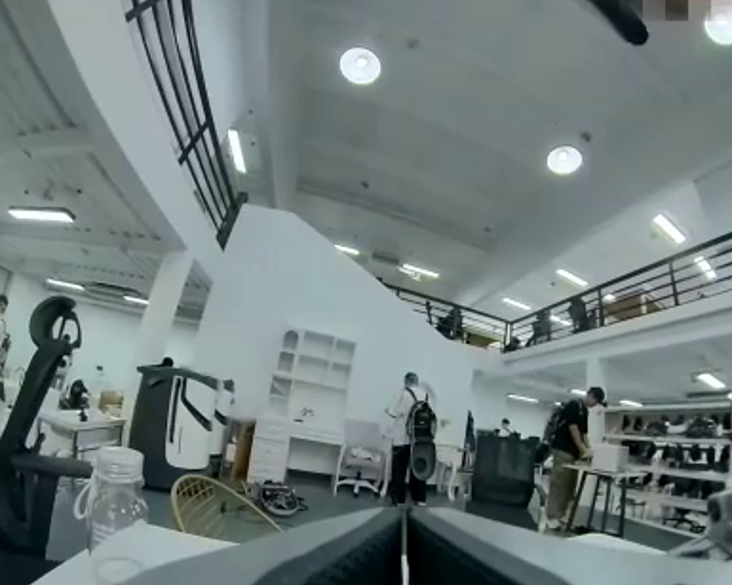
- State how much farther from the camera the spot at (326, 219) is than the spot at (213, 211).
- Roughly 12.7 feet.
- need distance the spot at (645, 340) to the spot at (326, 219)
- Roughly 24.8 feet.
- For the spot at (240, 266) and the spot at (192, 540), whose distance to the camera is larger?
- The spot at (240, 266).
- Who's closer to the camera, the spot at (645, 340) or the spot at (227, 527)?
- The spot at (227, 527).
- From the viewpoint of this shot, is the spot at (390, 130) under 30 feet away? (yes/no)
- Yes.
